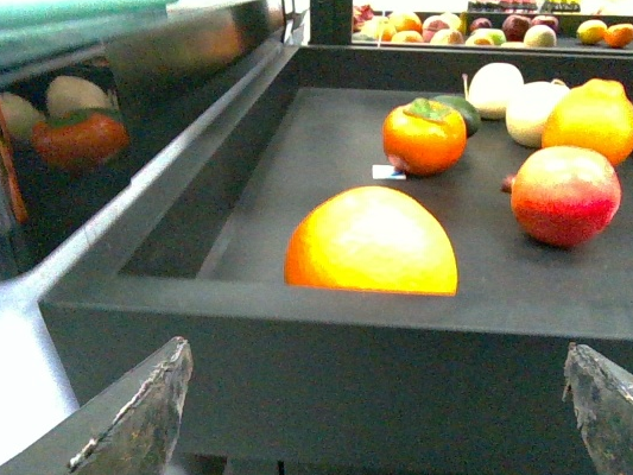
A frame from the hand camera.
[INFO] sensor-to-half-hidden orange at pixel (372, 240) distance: 0.228 m
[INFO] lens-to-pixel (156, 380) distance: 0.084 m
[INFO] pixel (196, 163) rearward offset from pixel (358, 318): 0.160 m
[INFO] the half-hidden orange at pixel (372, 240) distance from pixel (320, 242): 0.027 m
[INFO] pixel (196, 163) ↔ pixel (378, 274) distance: 0.180 m
